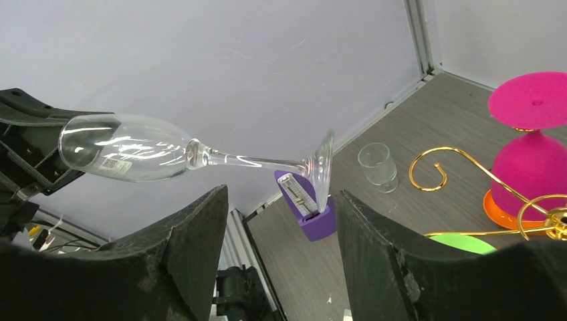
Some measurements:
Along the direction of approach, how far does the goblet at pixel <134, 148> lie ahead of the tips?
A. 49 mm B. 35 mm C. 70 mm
C
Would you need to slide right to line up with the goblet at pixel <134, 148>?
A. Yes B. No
B
